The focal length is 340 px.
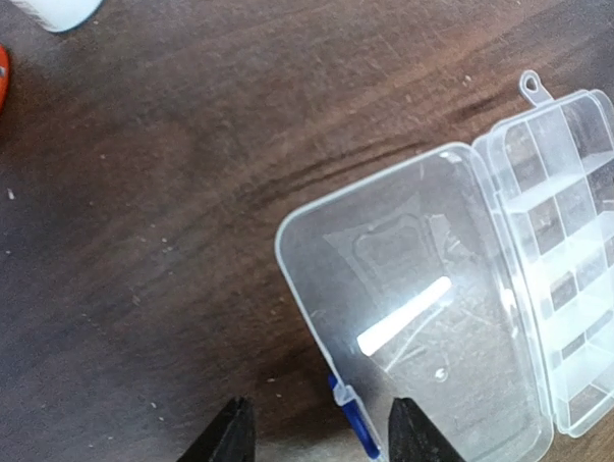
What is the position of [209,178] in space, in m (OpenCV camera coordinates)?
(-0.029, -0.016, 0.100)

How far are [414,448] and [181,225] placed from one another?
0.288 ft

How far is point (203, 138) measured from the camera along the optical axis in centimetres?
10.0

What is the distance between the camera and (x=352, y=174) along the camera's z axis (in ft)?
0.34

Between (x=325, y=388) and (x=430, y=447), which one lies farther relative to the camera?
(x=325, y=388)

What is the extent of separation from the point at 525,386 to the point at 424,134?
10.5 cm

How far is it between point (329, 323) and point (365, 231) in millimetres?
30

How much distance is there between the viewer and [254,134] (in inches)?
3.95

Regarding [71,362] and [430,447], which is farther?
[71,362]

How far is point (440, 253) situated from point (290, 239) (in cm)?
4.8

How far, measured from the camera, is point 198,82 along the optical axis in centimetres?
9.9

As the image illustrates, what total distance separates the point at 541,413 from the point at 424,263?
92 millimetres

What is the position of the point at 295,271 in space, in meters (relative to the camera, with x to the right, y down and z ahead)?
(-0.003, 0.012, 0.102)

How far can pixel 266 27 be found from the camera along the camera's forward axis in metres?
0.10

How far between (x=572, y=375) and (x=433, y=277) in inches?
3.29

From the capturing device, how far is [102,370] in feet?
0.33

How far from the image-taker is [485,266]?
10.5 centimetres

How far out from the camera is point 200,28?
9.8 centimetres

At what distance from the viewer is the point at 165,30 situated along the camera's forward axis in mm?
97

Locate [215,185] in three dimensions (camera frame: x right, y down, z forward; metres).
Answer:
(-0.028, -0.014, 0.100)

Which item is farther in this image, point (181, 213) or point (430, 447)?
point (181, 213)
